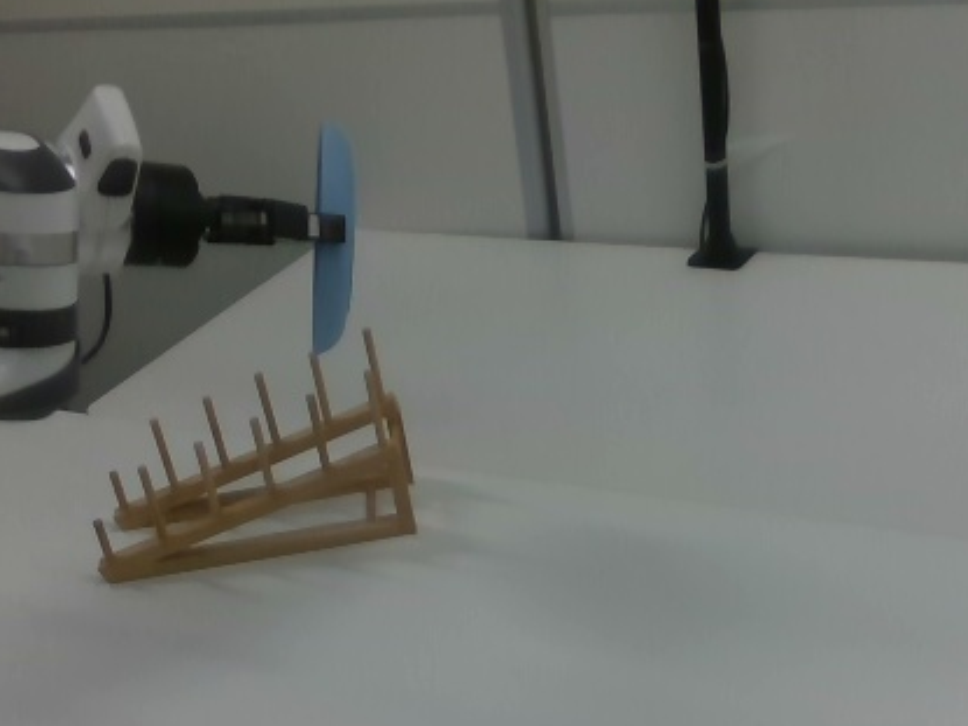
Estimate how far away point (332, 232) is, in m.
1.119
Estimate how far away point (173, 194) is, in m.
1.027
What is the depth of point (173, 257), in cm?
104.9
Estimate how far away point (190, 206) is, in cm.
103.3
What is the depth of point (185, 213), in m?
1.031
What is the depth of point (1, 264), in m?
0.883
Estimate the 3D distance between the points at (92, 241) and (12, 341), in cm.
13.2
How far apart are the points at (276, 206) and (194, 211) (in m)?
0.059
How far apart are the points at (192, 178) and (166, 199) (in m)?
0.030
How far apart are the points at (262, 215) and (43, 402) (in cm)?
22.3
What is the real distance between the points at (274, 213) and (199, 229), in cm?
5.6
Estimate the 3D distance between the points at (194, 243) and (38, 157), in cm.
16.7
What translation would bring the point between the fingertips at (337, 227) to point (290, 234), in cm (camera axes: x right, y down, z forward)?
-2.7, 2.1, -6.8
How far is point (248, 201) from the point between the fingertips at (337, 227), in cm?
8.7
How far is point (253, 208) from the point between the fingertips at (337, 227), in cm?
8.9
